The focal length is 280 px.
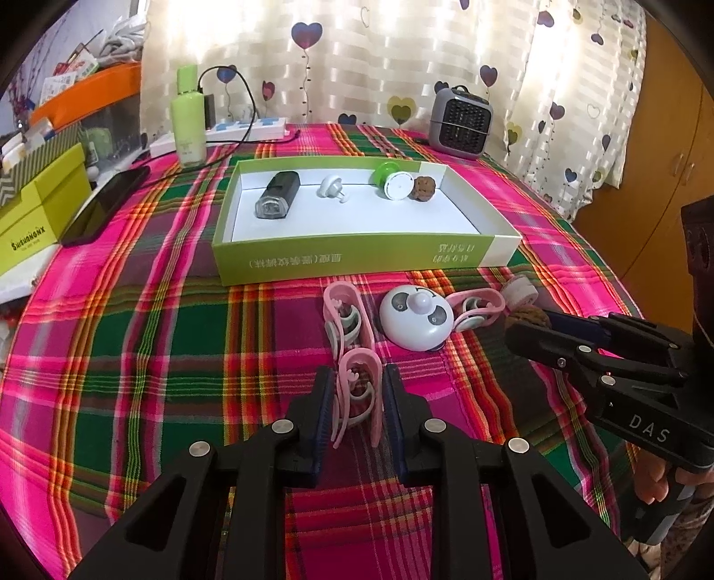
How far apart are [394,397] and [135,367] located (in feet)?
0.490

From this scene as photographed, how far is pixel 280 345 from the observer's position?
5.91 inches

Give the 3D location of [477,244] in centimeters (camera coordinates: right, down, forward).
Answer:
(9.3, -4.6, 19.6)

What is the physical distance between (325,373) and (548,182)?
3.381ft

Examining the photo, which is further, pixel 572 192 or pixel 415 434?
pixel 572 192

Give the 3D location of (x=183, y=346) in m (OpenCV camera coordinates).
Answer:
(-0.103, 0.026, 0.139)

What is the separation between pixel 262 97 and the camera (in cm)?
43.5

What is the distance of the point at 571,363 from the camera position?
0.319ft

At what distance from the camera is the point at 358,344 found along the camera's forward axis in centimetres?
15.2

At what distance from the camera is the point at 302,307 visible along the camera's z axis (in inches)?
6.67

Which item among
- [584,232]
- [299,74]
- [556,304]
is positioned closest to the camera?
[556,304]

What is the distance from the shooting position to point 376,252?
0.590 ft

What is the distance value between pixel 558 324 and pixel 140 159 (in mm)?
636

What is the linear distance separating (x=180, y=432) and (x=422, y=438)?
0.383 feet

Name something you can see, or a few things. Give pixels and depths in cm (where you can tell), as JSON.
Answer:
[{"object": "green-and-white round lid", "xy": [393, 183], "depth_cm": 25.6}, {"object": "wooden cabinet", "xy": [661, 179]}, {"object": "grey heater", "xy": [460, 121], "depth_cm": 38.9}, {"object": "open green box", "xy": [357, 261], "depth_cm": 18.2}, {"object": "black phone", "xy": [107, 210]}, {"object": "power strip", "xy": [242, 127], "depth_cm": 36.1}]

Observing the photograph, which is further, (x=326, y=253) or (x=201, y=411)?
(x=326, y=253)

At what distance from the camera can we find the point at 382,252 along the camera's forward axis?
0.181m

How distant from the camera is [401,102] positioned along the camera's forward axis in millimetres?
509
